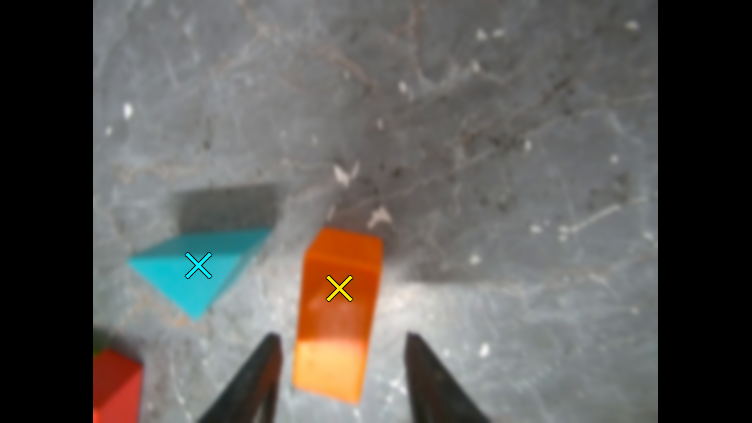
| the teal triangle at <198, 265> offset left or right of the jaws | 6 centimeters to the left |
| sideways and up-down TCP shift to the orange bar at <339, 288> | 0 centimeters to the left; 2 centimeters up |
